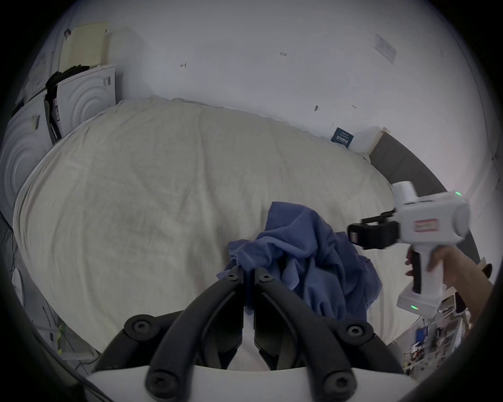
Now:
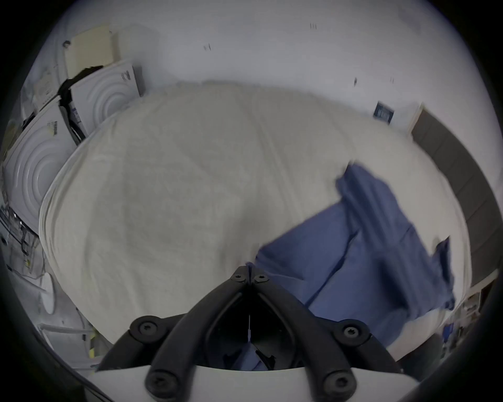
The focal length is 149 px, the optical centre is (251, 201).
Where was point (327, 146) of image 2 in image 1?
[259, 170]
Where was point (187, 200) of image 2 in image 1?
[128, 210]
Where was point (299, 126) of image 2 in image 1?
[239, 151]
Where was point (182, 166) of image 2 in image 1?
[130, 182]
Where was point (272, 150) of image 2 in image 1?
[204, 173]
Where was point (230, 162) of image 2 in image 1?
[166, 181]
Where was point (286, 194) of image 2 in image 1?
[204, 211]
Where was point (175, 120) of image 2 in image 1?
[135, 138]
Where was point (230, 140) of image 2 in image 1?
[172, 162]
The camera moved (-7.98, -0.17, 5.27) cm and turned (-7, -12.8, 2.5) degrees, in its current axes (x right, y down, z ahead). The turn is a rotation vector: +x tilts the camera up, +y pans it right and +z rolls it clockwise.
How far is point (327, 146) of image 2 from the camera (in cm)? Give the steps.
Match in image 1: (259, 170)
Lens distortion: too large to triangulate
Depth: about 31.8 cm
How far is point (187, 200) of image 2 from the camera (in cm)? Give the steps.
Match in image 1: (128, 210)
Lens distortion: too large to triangulate
Depth: about 21.3 cm
